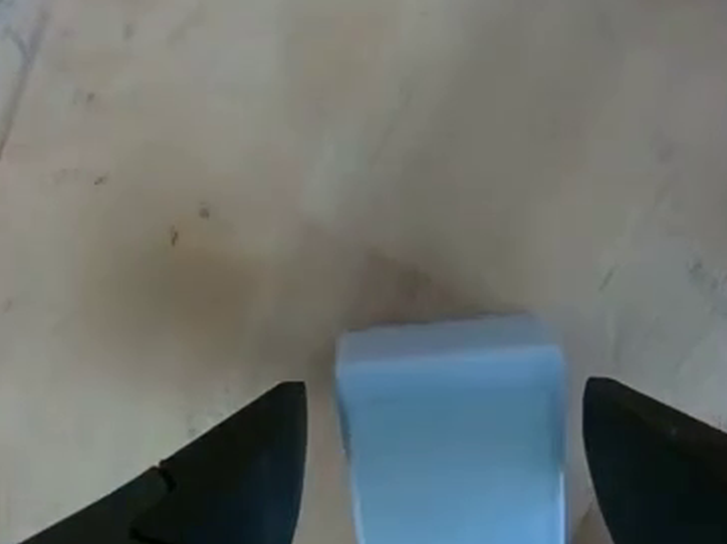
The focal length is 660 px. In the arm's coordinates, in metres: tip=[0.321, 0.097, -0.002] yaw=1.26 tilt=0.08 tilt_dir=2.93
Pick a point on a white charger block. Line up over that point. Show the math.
White charger block: pixel (450, 386)
Spot straight below the gripper: (458, 414)
Error right in the picture ≈ -0.002 m
Error up in the picture ≈ 0.007 m
Picture right, in the arm's axes = (cos(yaw), sin(yaw)) = (cos(1.26), sin(1.26)) = (0.306, 0.952)
Picture up, in the arm's axes = (-sin(yaw), cos(yaw)) = (-0.952, 0.306)
Move = error right · picture right + error up · picture up = -0.002 · (0.306, 0.952) + 0.007 · (-0.952, 0.306) = (-0.007, 0.000) m
Target = tip + move = (0.321, 0.097) + (-0.007, 0.000) = (0.314, 0.097) m
Length of the move = √((-0.007)² + 0.000²) = 0.007 m
Lined up before the move (within 0.02 m)? 0.007 < 0.02, so yes
